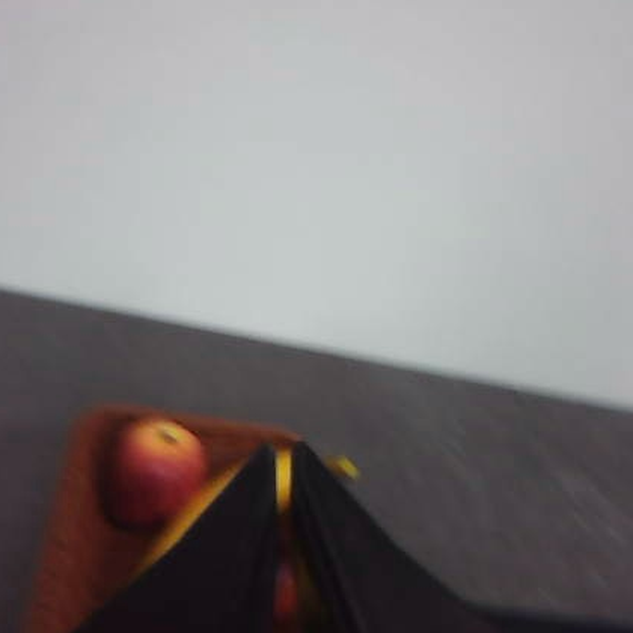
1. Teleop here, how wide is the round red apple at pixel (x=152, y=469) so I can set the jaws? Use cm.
roughly 8.2 centimetres
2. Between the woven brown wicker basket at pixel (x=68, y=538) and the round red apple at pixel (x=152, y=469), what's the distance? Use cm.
roughly 7.3 centimetres
